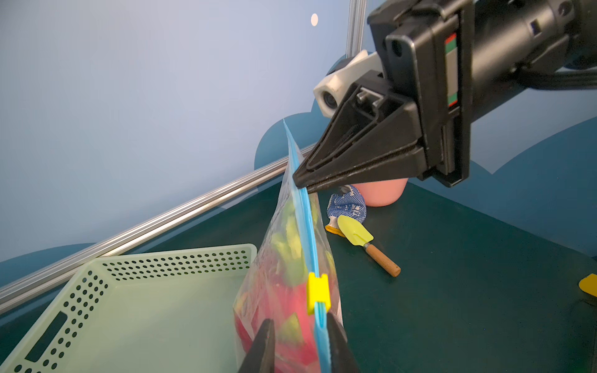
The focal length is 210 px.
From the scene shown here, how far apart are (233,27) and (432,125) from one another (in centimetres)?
49.7

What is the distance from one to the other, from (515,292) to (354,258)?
301 mm

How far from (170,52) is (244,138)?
231mm

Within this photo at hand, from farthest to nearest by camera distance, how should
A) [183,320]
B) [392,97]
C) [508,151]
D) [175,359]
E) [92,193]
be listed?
[508,151] → [92,193] → [183,320] → [175,359] → [392,97]

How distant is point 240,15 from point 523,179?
73.5 centimetres

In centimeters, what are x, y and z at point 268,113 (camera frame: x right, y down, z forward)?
(-7.5, -22.9, 59.4)

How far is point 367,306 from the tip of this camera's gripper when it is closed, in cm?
34.8

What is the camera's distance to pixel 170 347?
34.4cm

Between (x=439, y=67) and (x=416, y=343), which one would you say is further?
(x=416, y=343)

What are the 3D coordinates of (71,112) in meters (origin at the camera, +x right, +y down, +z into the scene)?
(-0.373, -0.137, 0.347)

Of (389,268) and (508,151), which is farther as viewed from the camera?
(508,151)

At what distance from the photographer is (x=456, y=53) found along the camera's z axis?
9.7 cm

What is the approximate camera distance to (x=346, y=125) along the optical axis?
0.15 meters

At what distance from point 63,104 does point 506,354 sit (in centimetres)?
80.3

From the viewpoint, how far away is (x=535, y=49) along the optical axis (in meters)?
0.11

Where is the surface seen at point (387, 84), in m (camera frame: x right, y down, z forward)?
(0.057, -0.067, 0.129)

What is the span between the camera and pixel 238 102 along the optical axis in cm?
52.5

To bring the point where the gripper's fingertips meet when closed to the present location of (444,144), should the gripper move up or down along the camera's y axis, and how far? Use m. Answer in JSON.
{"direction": "up", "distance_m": 0.080}

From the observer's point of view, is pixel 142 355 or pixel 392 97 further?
pixel 142 355

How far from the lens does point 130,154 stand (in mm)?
427

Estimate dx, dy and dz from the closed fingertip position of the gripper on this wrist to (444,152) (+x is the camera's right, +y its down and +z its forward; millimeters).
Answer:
(87, -76, 27)

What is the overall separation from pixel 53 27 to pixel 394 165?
493 millimetres

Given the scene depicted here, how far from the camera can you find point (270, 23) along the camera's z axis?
0.49 metres

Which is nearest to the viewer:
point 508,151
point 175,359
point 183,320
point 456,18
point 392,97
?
point 456,18

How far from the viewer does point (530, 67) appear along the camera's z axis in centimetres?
10.7

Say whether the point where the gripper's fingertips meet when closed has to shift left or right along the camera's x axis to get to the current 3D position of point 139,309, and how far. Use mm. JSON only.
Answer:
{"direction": "left", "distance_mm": 289}

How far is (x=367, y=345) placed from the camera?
13.46 inches
